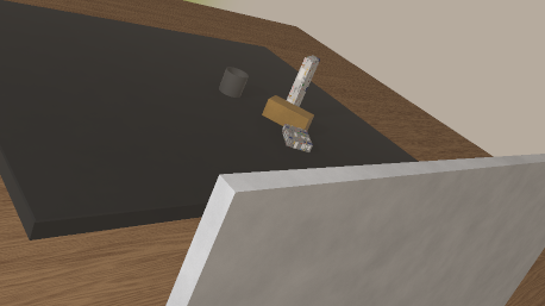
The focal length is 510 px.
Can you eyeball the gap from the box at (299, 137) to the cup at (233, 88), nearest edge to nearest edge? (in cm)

15.0 centimeters

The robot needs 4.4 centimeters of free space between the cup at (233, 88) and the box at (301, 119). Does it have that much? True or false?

true

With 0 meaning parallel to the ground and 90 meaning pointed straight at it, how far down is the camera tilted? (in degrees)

24°

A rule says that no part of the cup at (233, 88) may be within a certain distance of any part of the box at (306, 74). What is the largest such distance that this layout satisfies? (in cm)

10.4 centimeters

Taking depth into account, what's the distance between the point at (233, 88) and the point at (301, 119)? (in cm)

17.9 centimeters

